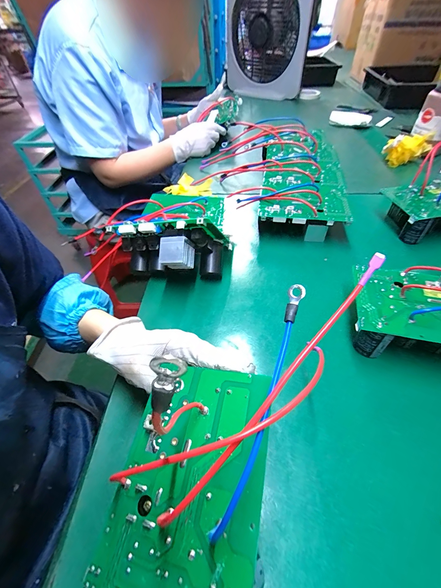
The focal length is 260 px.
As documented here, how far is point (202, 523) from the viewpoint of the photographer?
16.9 centimetres

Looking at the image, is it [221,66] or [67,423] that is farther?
[221,66]

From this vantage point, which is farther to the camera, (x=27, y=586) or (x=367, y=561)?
(x=27, y=586)

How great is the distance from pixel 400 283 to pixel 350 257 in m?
0.13

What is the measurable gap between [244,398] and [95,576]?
5.90 inches

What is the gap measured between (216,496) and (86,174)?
33.11 inches

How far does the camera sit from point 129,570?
16.5 centimetres

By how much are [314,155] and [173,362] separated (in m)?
0.59

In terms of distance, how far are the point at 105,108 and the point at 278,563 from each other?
0.83 metres

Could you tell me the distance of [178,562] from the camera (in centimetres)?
16.1

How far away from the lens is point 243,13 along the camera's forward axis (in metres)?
1.26

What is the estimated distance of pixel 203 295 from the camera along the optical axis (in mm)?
401

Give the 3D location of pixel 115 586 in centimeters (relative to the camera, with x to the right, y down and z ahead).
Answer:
(-6.6, 18.6, 16.2)

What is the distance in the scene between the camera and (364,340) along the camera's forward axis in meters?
0.31

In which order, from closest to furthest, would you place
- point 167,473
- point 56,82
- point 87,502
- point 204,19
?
point 167,473 → point 87,502 → point 56,82 → point 204,19

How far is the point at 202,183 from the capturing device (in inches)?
24.46

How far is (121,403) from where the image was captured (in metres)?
0.29

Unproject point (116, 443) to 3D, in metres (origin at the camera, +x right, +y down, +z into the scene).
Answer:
(-0.105, 0.151, 0.260)

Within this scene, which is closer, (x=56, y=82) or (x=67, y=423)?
(x=67, y=423)

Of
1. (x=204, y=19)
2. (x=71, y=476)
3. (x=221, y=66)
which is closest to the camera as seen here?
(x=71, y=476)

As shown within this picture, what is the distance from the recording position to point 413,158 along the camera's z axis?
692 mm

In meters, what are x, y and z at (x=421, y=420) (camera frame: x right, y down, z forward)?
(0.216, 0.136, 0.277)

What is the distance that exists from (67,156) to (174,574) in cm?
91.1
